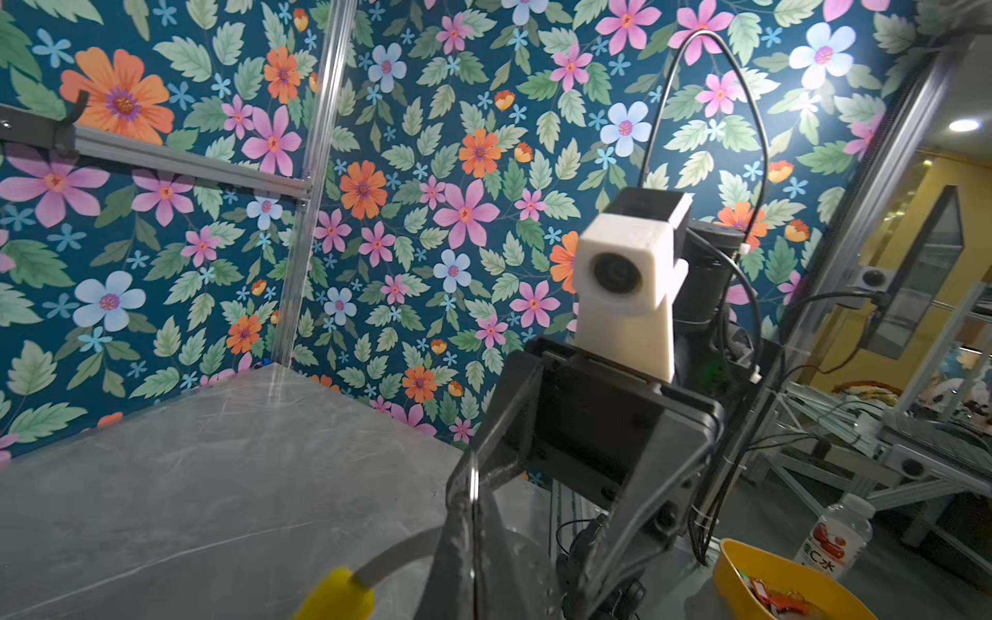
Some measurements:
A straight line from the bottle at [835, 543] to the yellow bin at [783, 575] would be 12.6 cm long.
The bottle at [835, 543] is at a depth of 65.5 cm.
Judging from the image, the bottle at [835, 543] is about 15.3 cm long.
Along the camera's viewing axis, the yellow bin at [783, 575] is 63.2 cm out.
